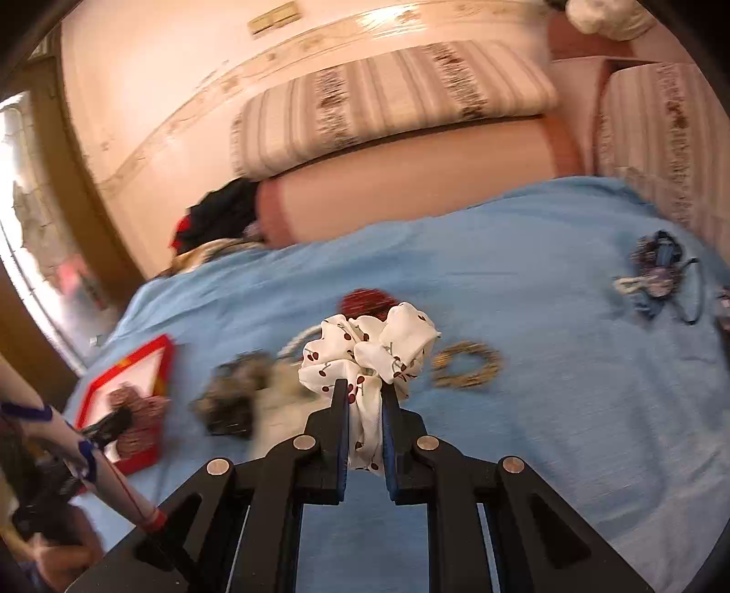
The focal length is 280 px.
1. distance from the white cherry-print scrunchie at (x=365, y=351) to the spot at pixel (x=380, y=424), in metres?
0.033 m.
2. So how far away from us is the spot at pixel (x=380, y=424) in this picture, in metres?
0.091 m.
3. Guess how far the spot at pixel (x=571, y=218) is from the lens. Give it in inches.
13.2 in.
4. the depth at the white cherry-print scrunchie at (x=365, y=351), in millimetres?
115 mm.
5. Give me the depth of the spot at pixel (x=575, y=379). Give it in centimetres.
17.2 cm.
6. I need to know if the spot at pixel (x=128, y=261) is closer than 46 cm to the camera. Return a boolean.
False
